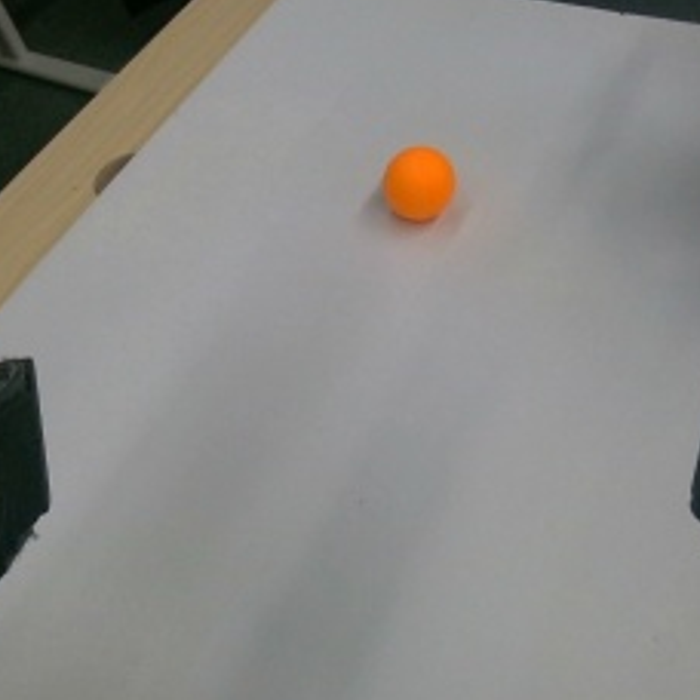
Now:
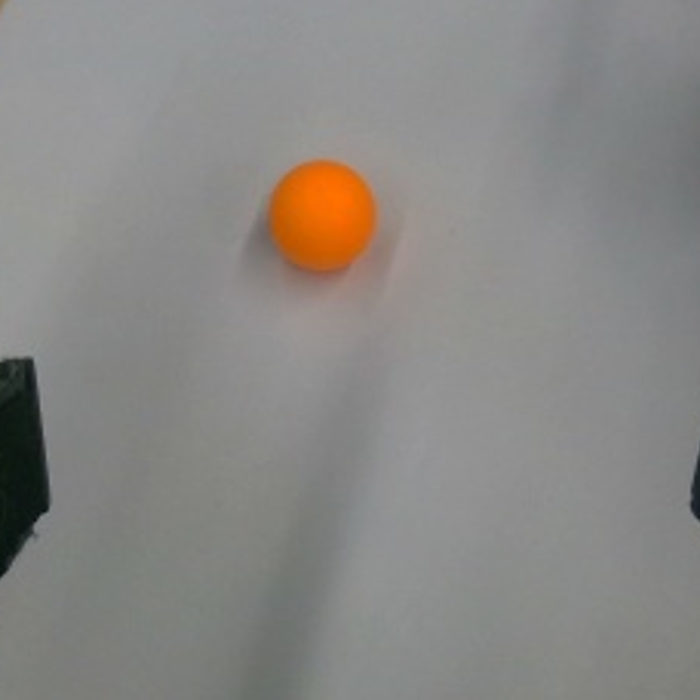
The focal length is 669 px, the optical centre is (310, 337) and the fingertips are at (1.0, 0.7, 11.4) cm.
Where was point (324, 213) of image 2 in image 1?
[420, 178]
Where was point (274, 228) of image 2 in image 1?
[387, 185]
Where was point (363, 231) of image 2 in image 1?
[445, 195]
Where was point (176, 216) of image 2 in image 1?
[320, 184]
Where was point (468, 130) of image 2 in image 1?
[529, 153]
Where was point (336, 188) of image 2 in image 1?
[431, 163]
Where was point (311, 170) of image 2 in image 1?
[417, 151]
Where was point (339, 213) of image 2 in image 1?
[430, 179]
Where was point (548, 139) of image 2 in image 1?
[584, 164]
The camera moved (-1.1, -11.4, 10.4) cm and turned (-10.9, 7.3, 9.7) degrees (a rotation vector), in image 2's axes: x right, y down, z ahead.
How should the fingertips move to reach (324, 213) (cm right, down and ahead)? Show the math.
Match in image 1: (420, 178)
Lens distortion: small
Without the rotation = (420, 178) rotated by (10.9, -7.3, -9.7) degrees = (297, 28)
Disparity in y = 28 - 213 = -185 px
Pixels from centre = 28 - 337 = -309 px
Depth = (focal length * move down - pixels from centre * move ahead) / disparity = (669 * (-11.4) - (-309) * 10.4) / (-185) = (-7626.6 - (-3213.6)) / (-185) = -4413 / (-185) = 23.9 cm
Right of the camera = (x - centre x) * depth / focal length = (324 - 310) * 23.9 / 669 = 0.5 cm
Down from the camera = (y - centre y) * depth / focal length = (213 - 337) * 23.9 / 669 = -4.4 cm
From the fingertips = (right, down, depth) - fingertips = (0.5, -4.4, 23.9) - (1.0, 0.7, 11.4) = (-0.5, -5.1, 12.5) cm
Between the fingers? no
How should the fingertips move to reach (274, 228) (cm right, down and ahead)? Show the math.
Match in image 1: (387, 185)
Lens distortion: small
Without the rotation = (387, 185) rotated by (10.9, -7.3, -9.7) degrees = (264, 40)
Disparity in y = 40 - 228 = -188 px
Pixels from centre = 40 - 337 = -297 px
Depth = (focal length * move down - pixels from centre * move ahead) / disparity = (669 * (-11.4) - (-297) * 10.4) / (-188) = (-7626.6 - (-3088.8)) / (-188) = -4537.8 / (-188) = 24.1 cm
Right of the camera = (x - centre x) * depth / focal length = (274 - 310) * 24.1 / 669 = -1.3 cm
Down from the camera = (y - centre y) * depth / focal length = (228 - 337) * 24.1 / 669 = -3.9 cm
From the fingertips = (right, down, depth) - fingertips = (-1.3, -3.9, 24.1) - (1.0, 0.7, 11.4) = (-2.3, -4.6, 12.7) cm
Between the fingers? no
